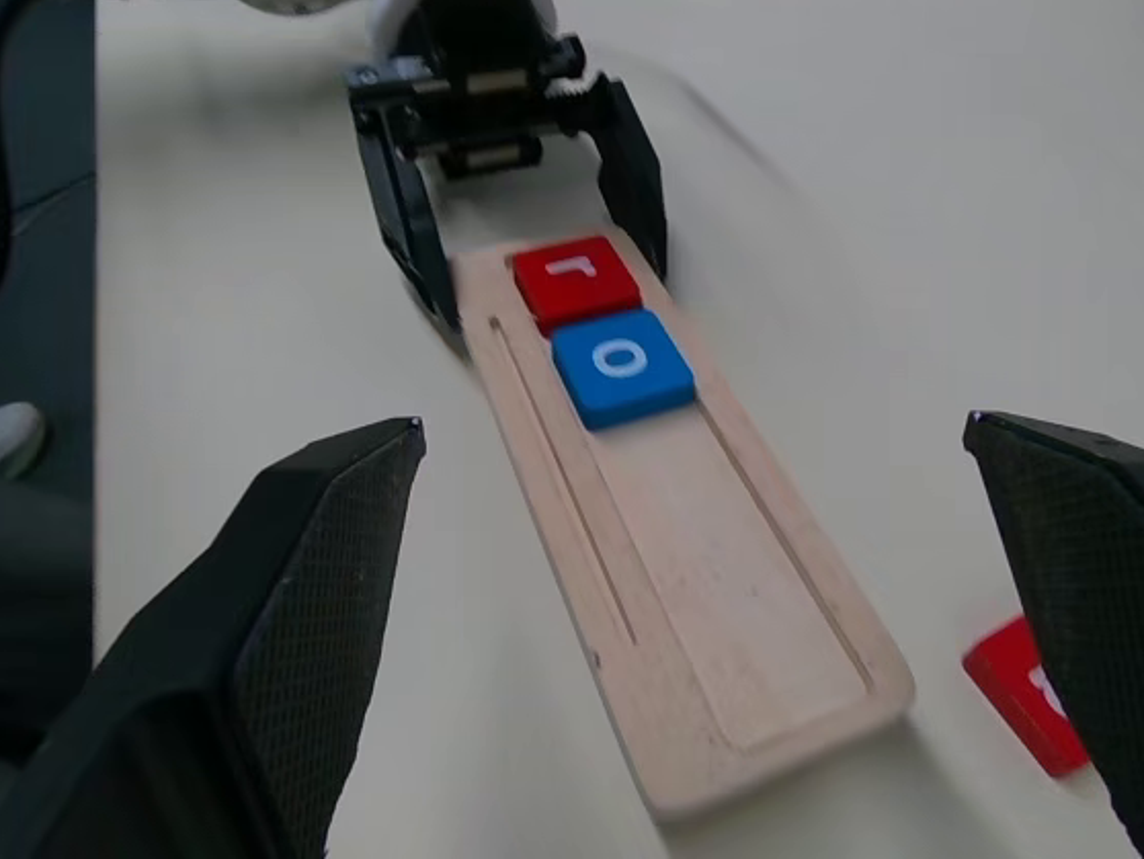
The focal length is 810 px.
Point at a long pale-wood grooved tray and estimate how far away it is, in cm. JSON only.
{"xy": [743, 659], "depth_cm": 17.6}
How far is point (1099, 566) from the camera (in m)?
0.076
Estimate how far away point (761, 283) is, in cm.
27.5
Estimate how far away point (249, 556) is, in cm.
6.6
